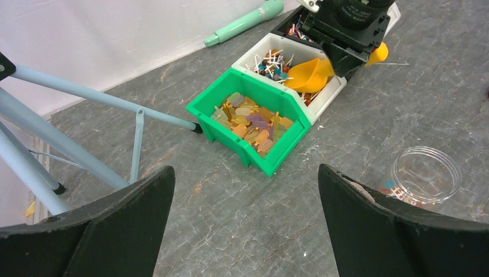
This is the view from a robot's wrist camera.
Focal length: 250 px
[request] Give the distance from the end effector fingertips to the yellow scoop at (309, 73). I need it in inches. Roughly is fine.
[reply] 13in
